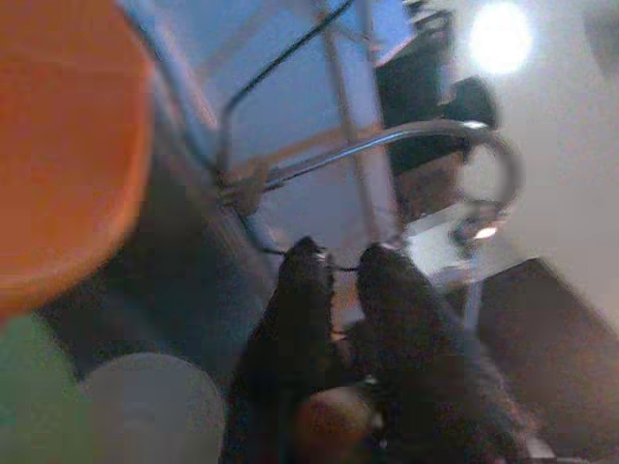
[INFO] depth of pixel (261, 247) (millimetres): 580
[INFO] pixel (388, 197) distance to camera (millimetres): 619
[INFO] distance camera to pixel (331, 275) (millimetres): 83
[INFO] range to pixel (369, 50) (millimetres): 410
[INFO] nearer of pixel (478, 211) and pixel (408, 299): pixel (408, 299)
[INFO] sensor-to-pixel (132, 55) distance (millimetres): 161
